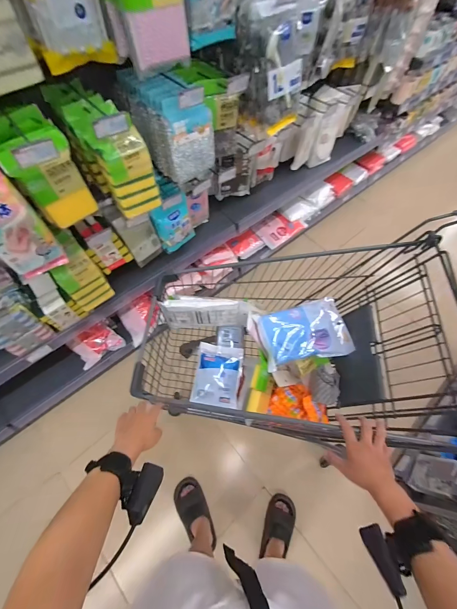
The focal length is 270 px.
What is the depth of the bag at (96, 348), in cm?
114.9
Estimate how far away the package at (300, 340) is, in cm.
80.6
